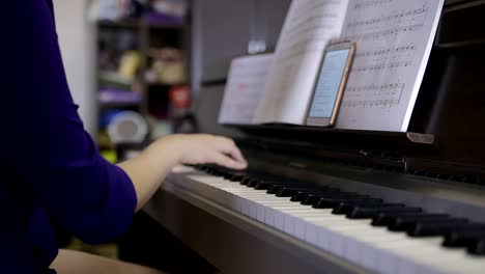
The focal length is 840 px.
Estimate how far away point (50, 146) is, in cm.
92.1
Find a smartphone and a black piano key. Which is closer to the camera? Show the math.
Smartphone: pixel (331, 84), depth: about 123.3 cm
Black piano key: pixel (378, 211), depth: about 94.9 cm
Compare the depths: 94.9 < 123.3
Closer to the camera: black piano key
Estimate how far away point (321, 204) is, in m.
1.003
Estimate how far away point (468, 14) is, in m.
1.093
